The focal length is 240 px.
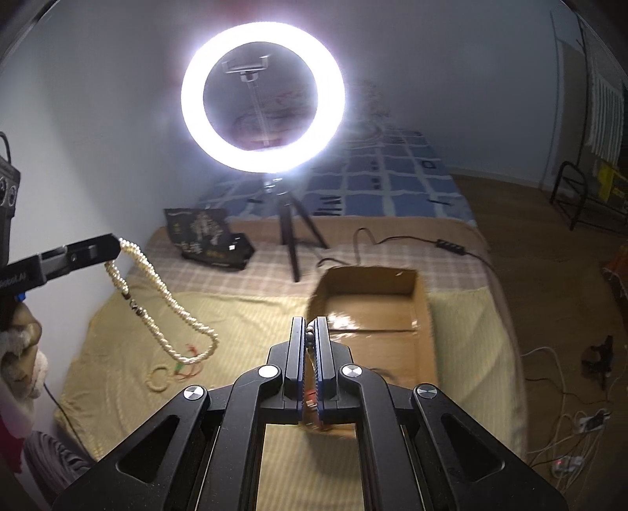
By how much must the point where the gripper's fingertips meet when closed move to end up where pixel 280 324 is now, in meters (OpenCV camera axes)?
(-0.051, 0.075, 0.282)

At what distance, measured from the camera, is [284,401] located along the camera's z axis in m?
0.069

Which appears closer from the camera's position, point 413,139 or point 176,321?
point 176,321

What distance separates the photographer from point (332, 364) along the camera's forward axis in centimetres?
8.3

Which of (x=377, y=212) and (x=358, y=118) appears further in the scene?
(x=358, y=118)

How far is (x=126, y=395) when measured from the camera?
32.1 cm

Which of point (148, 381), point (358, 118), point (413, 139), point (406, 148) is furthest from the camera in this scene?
point (413, 139)

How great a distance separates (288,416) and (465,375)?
1.131ft

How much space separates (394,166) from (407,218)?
0.402 m

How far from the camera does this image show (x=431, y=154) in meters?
0.939

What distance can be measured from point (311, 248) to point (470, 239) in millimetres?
392

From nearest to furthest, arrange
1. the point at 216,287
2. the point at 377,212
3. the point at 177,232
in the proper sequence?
the point at 216,287
the point at 177,232
the point at 377,212

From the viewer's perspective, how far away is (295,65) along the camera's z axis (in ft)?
0.872

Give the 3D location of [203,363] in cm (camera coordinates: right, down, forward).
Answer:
(-18.5, 18.0, 37.1)

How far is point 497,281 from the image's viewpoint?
40.6 centimetres

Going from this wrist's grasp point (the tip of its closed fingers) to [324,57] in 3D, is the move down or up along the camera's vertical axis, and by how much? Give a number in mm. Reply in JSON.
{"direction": "up", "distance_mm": 307}

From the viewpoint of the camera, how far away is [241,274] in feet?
1.712

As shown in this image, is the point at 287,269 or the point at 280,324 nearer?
the point at 280,324

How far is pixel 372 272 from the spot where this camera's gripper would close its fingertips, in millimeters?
287

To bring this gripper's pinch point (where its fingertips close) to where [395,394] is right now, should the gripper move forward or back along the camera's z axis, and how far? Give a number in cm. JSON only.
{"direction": "back", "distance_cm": 6.1}

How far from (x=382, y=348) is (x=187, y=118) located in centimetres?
49.2

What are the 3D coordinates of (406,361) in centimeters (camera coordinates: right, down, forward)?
(14.6, 15.0, 32.0)

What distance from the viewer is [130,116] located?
0.509 meters

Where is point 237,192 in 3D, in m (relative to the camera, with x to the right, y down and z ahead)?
(-0.275, -0.264, 0.877)

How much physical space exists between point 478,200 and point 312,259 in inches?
49.36

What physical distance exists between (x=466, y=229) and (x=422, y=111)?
3.730 feet

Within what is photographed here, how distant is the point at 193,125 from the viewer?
1.077ft
